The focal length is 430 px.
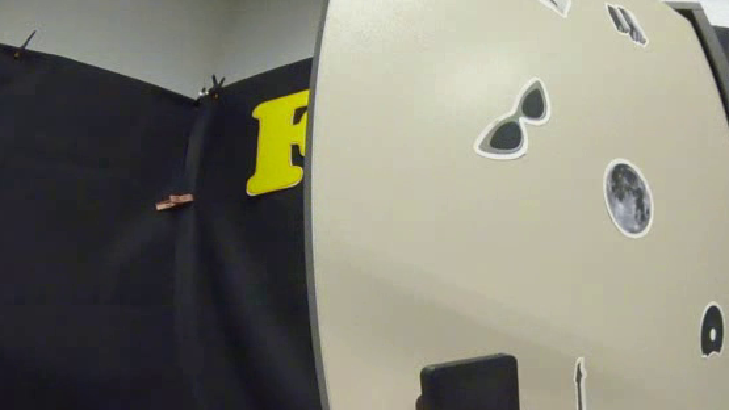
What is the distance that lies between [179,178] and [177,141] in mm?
136

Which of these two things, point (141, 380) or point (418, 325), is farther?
point (141, 380)

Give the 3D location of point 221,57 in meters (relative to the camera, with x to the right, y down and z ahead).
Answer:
(-0.498, -0.572, 1.280)

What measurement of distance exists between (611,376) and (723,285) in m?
0.158

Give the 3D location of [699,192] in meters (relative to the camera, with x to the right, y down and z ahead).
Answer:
(0.231, -0.025, 0.231)

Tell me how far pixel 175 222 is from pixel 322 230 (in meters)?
1.100

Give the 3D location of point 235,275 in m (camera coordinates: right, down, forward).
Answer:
(-0.344, 0.189, 1.063)

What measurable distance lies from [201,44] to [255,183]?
0.675 m

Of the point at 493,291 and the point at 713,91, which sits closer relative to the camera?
the point at 493,291

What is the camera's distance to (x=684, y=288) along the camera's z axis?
0.655 ft

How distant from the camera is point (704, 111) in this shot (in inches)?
10.46

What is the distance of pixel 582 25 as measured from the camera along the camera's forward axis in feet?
0.731

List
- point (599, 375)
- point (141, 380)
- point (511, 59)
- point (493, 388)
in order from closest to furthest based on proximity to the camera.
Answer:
1. point (493, 388)
2. point (599, 375)
3. point (511, 59)
4. point (141, 380)

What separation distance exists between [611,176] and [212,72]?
133.2 centimetres

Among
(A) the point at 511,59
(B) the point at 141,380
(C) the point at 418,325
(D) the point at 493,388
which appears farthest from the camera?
(B) the point at 141,380

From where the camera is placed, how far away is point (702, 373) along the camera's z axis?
0.191m

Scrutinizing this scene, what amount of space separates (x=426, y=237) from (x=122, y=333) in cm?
117.0

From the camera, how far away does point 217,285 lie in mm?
1065

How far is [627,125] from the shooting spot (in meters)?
0.212

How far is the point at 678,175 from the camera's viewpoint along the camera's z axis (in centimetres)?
22.3

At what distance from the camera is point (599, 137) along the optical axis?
0.198 m

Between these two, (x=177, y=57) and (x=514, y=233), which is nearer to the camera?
(x=514, y=233)

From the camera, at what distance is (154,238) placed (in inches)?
42.82
